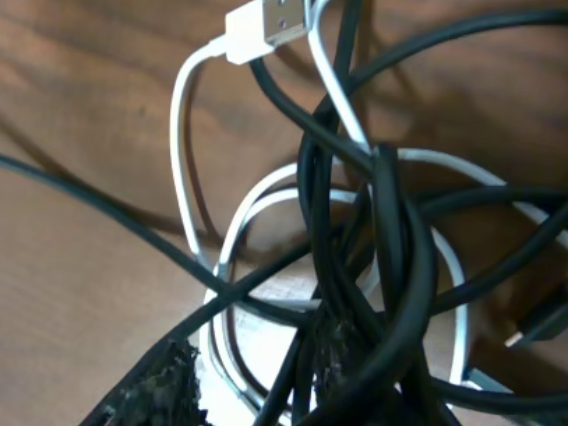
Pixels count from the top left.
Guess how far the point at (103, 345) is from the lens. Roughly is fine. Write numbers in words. seven inches
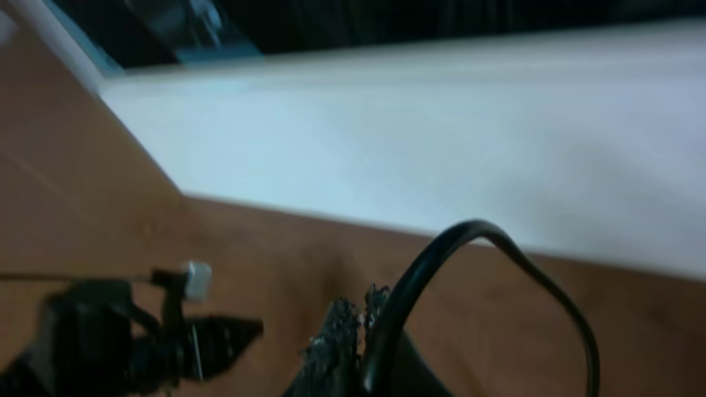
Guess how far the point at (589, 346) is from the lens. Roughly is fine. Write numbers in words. twenty-one inches
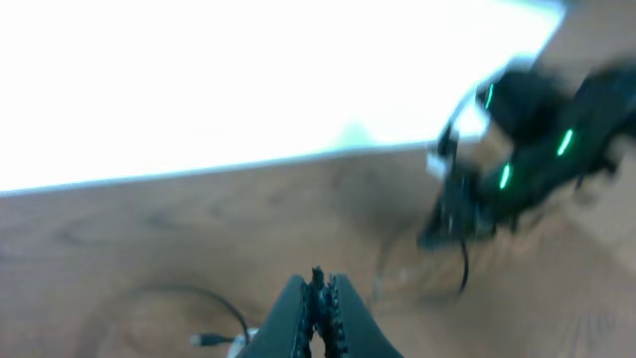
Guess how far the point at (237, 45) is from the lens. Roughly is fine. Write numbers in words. eighteen inches
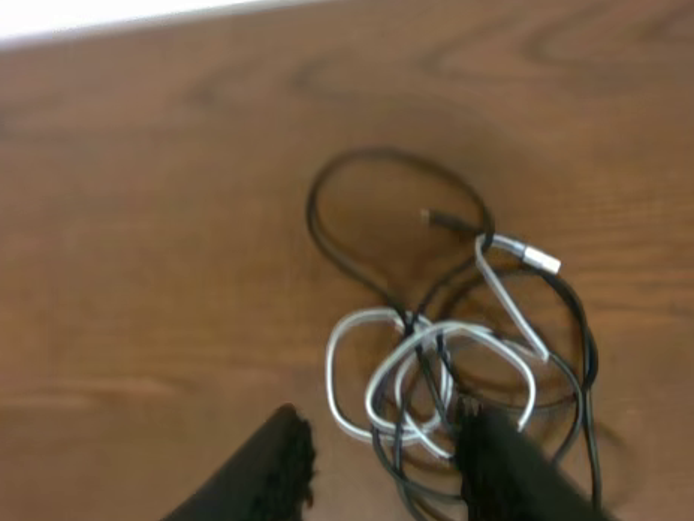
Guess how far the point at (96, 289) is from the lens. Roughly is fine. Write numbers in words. fifteen inches
